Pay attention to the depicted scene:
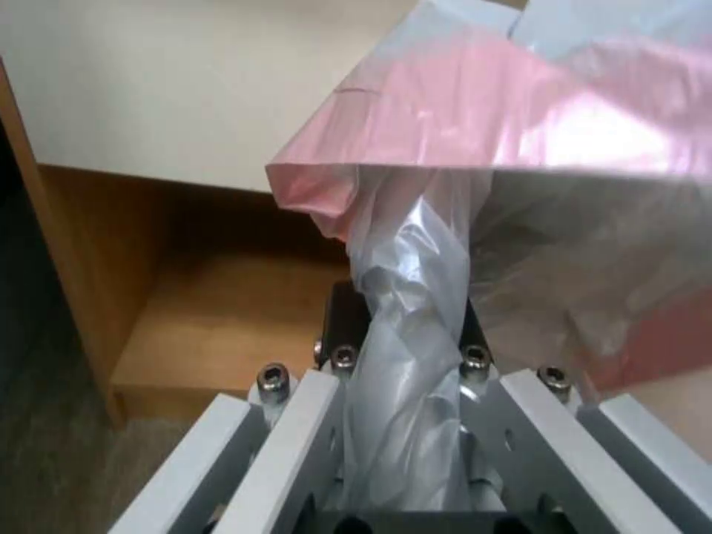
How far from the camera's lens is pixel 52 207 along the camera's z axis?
0.298 metres

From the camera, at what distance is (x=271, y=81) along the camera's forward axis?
0.823ft

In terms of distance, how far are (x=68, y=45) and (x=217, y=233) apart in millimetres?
374

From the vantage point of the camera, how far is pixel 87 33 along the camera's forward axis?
23.2cm

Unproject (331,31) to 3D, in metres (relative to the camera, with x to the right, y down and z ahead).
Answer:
(-0.016, -0.116, 0.237)

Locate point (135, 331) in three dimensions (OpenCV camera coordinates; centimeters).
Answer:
(-28.3, 6.1, 46.2)

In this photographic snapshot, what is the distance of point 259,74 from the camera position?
248 mm

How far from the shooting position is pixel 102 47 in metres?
0.236

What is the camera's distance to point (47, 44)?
0.234 meters

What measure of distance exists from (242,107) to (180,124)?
48 mm

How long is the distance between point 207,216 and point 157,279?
133 mm

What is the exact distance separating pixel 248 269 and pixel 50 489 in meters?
0.300

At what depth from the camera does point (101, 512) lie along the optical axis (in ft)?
1.322

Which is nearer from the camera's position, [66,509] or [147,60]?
[147,60]

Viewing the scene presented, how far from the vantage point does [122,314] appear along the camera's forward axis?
43.4cm

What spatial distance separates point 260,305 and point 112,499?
0.789 ft

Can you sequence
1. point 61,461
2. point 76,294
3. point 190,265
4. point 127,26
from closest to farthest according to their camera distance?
point 127,26
point 76,294
point 61,461
point 190,265

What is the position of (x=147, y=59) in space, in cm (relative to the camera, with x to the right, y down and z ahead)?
(-13.9, -10.4, 24.1)

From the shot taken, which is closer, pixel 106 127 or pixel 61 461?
pixel 106 127

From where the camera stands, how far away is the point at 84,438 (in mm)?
437

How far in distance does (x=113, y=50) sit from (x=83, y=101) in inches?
1.60

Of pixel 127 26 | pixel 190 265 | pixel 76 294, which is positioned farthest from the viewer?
pixel 190 265

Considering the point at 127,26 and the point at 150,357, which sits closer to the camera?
the point at 127,26
